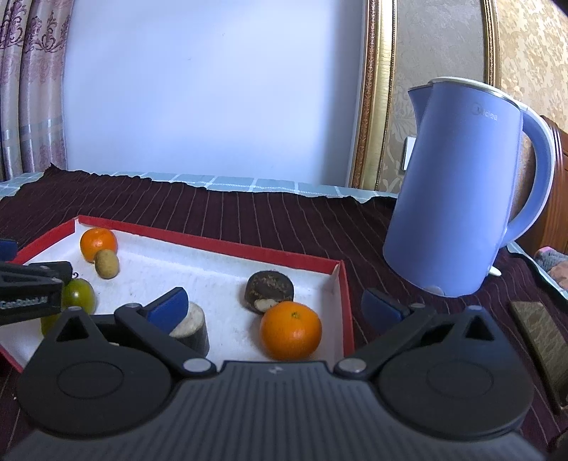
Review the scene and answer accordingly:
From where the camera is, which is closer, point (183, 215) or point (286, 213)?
point (183, 215)

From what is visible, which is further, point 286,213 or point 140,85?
point 140,85

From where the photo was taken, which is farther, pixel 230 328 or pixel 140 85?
pixel 140 85

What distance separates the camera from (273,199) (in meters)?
0.455

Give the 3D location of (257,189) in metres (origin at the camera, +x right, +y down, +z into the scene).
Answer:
(-0.036, -0.071, 0.516)

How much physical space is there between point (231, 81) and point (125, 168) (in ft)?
1.700

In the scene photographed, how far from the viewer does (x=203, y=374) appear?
55mm

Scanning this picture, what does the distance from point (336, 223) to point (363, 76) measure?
0.417 m

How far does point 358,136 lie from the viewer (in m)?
0.613

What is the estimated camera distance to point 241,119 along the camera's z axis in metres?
0.750

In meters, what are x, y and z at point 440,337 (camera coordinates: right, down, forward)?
(0.055, 0.037, 0.070)

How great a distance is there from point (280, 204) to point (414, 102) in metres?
0.261

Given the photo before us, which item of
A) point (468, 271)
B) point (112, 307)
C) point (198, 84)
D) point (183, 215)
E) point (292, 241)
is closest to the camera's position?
point (112, 307)

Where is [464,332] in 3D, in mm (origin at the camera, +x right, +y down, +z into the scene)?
(58, 33, 61)

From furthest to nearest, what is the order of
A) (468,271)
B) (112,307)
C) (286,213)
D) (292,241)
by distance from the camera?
(286,213) → (292,241) → (468,271) → (112,307)

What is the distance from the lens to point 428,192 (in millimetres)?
240

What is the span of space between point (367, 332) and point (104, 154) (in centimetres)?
108.4

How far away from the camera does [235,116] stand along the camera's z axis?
2.456ft

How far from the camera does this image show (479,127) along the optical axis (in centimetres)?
18.5

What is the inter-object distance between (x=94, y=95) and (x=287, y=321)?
1.118 meters

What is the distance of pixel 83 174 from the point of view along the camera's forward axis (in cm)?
54.5

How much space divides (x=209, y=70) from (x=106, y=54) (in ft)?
1.575

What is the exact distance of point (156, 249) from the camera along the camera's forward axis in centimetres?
25.5
